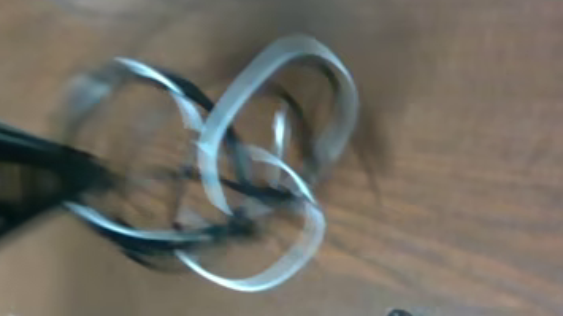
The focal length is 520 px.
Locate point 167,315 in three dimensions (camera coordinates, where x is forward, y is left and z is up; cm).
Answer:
(44.0, 10.1, -13.9)

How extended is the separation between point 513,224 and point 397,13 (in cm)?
17.0

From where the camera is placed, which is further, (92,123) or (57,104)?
(57,104)

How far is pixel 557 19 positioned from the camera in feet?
1.103

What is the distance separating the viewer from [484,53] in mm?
354

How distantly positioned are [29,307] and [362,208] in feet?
1.386

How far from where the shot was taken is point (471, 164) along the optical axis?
33.9cm

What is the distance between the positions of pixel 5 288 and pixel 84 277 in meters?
0.167

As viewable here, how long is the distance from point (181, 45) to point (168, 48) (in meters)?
0.019

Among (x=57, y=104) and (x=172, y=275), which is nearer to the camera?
(x=172, y=275)

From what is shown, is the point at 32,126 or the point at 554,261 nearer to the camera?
the point at 554,261

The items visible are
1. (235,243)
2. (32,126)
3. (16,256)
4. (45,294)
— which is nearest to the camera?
(235,243)

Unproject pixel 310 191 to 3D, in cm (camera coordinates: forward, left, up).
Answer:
(39.5, -2.0, -2.5)

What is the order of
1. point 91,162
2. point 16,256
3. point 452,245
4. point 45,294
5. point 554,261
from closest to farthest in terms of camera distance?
point 91,162 < point 554,261 < point 452,245 < point 45,294 < point 16,256

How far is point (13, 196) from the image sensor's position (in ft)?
0.778

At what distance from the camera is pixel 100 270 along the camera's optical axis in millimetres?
505

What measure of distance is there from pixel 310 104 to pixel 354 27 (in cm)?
6.6

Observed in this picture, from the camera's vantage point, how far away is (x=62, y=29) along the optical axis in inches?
26.29

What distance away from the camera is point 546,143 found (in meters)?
0.321

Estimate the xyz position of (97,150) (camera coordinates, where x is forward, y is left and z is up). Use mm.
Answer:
(557, 208, 9)

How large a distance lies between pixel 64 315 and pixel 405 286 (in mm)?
371

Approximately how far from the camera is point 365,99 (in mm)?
391

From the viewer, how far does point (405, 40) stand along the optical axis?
1.268ft
